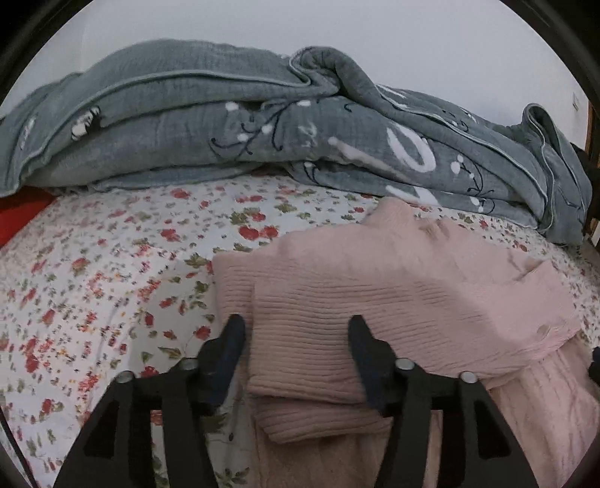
<question>is the floral bed sheet at pixel [113, 270] more distant from the lens than the surface at [344, 391]
Format: JSON</question>
<answer>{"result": true}</answer>
<question>Where along the depth axis is the bunched grey quilt at pixel [300, 131], counting from the camera? Report lengths in mm. Format: JSON</question>
<answer>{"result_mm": 269}</answer>
<question>distance camera the pink knit garment at pixel [394, 293]
Report lengths in mm. Format: JSON</question>
<answer>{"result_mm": 138}</answer>
